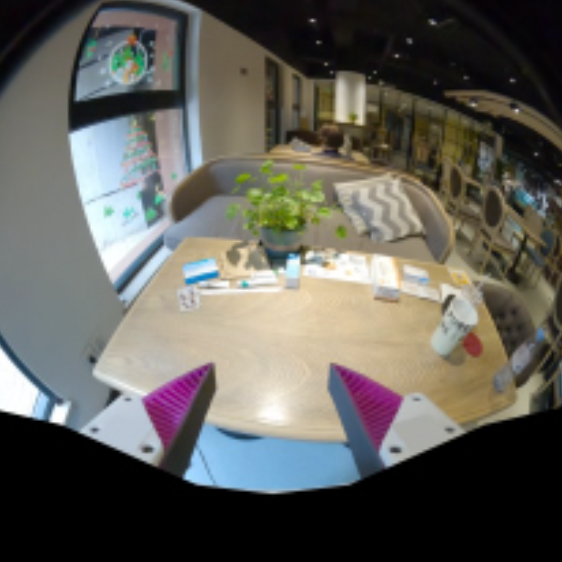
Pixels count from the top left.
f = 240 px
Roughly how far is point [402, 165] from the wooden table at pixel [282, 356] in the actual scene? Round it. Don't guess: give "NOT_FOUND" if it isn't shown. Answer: It comes to 6.6 meters.
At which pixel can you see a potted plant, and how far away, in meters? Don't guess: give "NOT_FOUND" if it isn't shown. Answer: [285, 214], 0.7 meters
